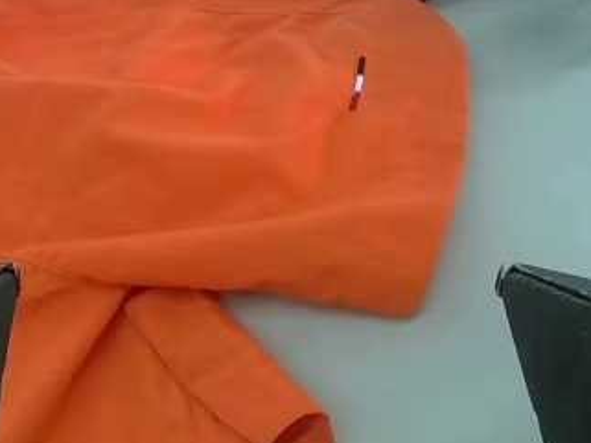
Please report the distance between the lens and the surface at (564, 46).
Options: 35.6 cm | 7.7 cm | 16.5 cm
35.6 cm
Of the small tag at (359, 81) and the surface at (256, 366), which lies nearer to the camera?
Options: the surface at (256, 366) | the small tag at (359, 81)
the surface at (256, 366)
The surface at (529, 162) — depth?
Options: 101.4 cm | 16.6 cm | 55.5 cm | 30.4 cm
30.4 cm
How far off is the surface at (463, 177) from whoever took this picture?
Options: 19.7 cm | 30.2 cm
30.2 cm
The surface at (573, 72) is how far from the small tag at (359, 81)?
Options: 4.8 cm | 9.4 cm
9.4 cm
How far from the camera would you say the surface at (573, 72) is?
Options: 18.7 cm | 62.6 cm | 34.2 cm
34.2 cm
